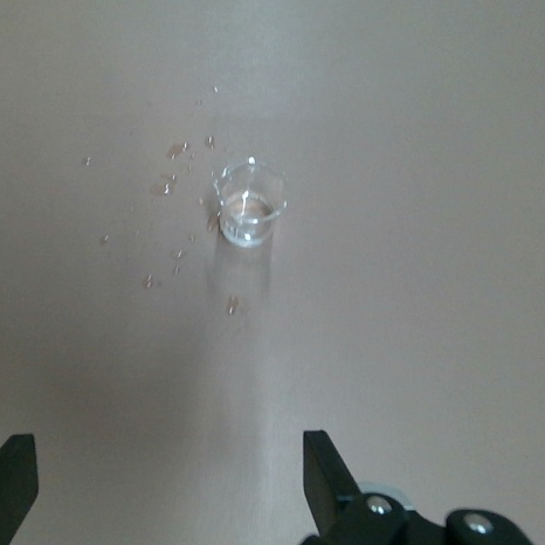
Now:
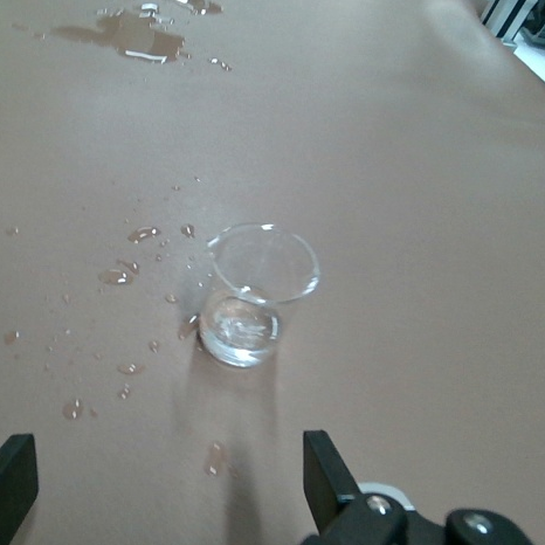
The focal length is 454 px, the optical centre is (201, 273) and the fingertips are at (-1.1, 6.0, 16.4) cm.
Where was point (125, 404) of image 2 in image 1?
[177, 276]
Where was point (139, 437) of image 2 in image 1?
[187, 296]
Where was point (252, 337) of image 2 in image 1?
[255, 226]
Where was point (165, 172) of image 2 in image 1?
[189, 86]
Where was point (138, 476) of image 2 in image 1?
[188, 317]
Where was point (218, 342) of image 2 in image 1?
[232, 232]
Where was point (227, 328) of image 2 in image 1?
[238, 219]
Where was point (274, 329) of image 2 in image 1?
[271, 217]
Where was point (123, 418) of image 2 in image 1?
[177, 285]
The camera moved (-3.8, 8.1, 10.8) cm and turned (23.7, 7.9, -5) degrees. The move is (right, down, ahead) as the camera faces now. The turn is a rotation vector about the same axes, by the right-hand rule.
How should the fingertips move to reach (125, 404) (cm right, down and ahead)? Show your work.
Same point in image 1: (177, 276)
Lens distortion: small
Without the rotation = (177, 276) rotated by (-23.7, -7.9, 5) degrees = (98, 472)
Disparity in y = 472 - 404 = 68 px
Pixels from centre = 472 - 273 = 199 px
Depth = (focal length * move down - pixels from centre * move ahead) / disparity = (454 * 8.1 - 199 * 10.8) / 68 = (3677.4 - 2149.2) / 68 = 1528.2 / 68 = 22.5 cm
Right of the camera = (x - centre x) * depth / focal length = (125 - 201) * 22.5 / 454 = -3.8 cm
Down from the camera = (y - centre y) * depth / focal length = (404 - 273) * 22.5 / 454 = 6.5 cm
From the fingertips = (right, down, depth) - fingertips = (-3.8, 6.5, 22.5) - (-1.1, 6.0, 16.4) = (-2.7, 0.5, 6.1) cm
Between the fingers? no
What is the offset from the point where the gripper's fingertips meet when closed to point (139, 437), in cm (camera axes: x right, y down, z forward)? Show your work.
Same point in image 1: (187, 296)
Lens distortion: small
Without the rotation = (187, 296) rotated by (-23.7, -7.9, 5) degrees = (106, 498)
Disparity in y = 498 - 437 = 61 px
Pixels from centre = 498 - 273 = 225 px
Depth = (focal length * move down - pixels from centre * move ahead) / disparity = (454 * 8.1 - 225 * 10.8) / 61 = (3677.4 - 2430) / 61 = 1247.4 / 61 = 20.4 cm
Right of the camera = (x - centre x) * depth / focal length = (139 - 201) * 20.4 / 454 = -2.8 cm
Down from the camera = (y - centre y) * depth / focal length = (437 - 273) * 20.4 / 454 = 7.4 cm
From the fingertips = (right, down, depth) - fingertips = (-2.8, 7.4, 20.4) - (-1.1, 6.0, 16.4) = (-1.7, 1.4, 4.0) cm
Between the fingers? no
